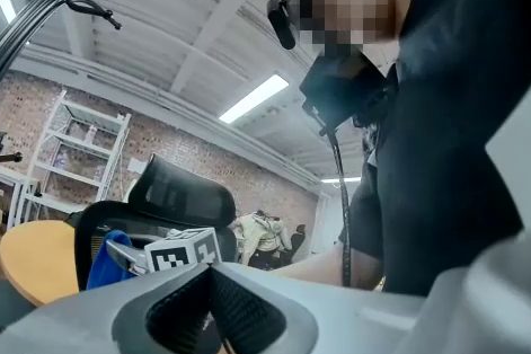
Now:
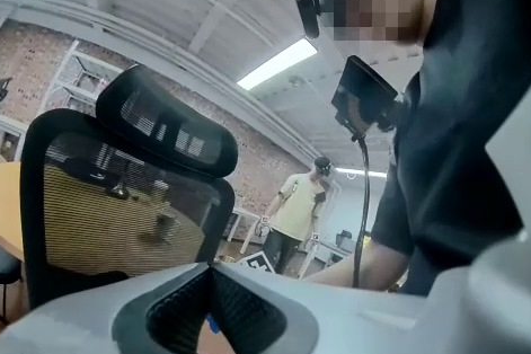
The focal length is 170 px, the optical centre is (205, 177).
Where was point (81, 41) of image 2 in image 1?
[67, 88]
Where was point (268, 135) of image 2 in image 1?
[254, 160]
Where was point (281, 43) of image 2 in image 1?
[256, 78]
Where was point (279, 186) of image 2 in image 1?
[269, 207]
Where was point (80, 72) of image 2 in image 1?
[69, 119]
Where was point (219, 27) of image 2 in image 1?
[196, 68]
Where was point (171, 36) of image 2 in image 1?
[153, 79]
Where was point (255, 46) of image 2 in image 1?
[232, 83]
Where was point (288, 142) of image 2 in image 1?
[273, 164]
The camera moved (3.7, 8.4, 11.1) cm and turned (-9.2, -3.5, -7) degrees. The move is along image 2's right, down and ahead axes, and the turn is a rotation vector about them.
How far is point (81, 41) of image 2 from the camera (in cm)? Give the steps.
Match in image 1: (67, 88)
Lens distortion: too large to triangulate
Depth ~ 204.6 cm
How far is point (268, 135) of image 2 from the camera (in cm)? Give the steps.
Match in image 1: (254, 160)
Lens distortion: small
Corrected for the turn = (254, 160) rotated by (9.2, 3.5, 7) degrees = (270, 138)
Shift in y = 138 - 135 = 3 px, too small to triangulate
Depth ~ 354.7 cm
